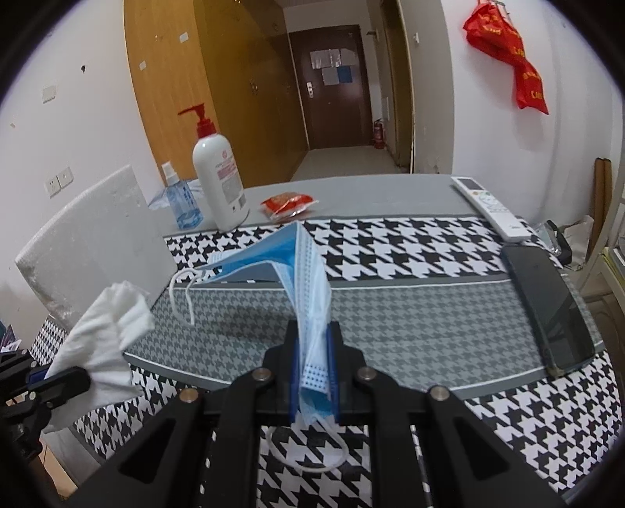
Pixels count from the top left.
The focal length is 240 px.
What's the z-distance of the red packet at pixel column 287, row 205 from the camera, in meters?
0.331 m
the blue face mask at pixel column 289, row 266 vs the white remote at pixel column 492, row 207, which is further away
the white remote
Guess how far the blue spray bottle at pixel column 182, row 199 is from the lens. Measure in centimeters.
36.5 cm
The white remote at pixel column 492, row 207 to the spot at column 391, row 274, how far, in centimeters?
20.4 cm
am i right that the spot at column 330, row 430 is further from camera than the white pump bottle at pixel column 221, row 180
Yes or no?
no
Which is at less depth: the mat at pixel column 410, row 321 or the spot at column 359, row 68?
the mat at pixel column 410, row 321
